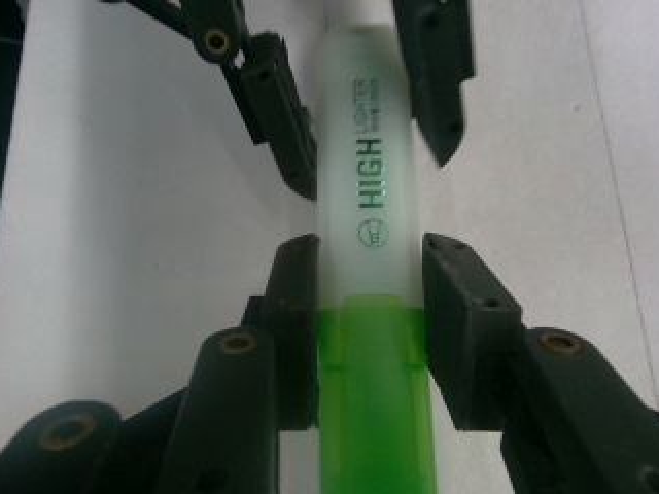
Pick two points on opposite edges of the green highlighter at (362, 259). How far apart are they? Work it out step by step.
Actual span ≈ 2.0 cm
Opposite edges: (321, 261), (422, 258)
Span in pixels = sqrt((422 - 321)^2 + (261 - 258)^2) = 101 px
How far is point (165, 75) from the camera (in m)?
0.153
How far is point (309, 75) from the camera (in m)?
0.154
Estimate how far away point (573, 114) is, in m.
0.151
